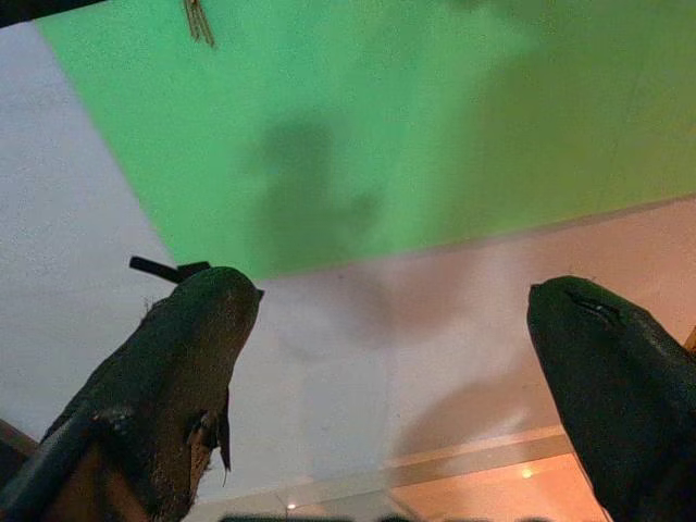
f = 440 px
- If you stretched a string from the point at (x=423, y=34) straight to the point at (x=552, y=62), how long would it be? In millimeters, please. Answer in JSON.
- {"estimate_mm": 100}
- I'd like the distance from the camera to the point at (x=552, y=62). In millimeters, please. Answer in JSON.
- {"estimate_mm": 319}
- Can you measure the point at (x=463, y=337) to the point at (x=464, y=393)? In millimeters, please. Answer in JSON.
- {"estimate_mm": 149}
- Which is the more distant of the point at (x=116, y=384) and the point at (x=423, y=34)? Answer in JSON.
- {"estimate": "point at (x=423, y=34)"}
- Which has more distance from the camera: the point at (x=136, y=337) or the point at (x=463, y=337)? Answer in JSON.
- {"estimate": "point at (x=463, y=337)"}
